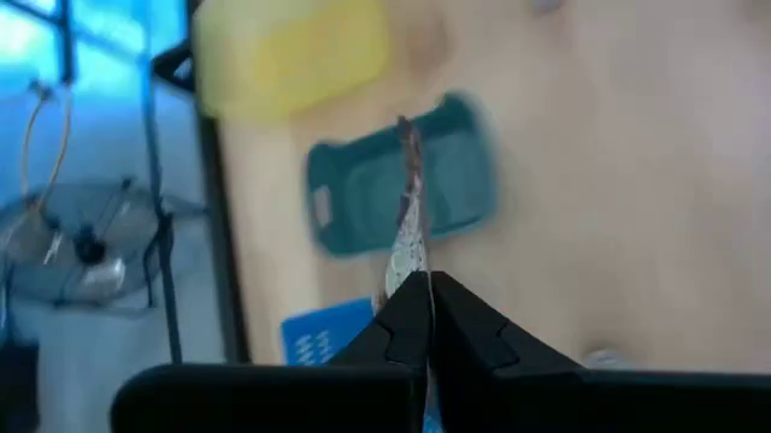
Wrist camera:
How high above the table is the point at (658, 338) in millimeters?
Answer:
0
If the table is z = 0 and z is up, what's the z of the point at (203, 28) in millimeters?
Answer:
66
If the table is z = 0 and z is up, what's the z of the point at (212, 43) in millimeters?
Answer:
58
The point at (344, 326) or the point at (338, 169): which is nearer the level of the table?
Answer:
point at (338, 169)
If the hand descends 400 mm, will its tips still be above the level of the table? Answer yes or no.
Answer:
No
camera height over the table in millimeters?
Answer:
324
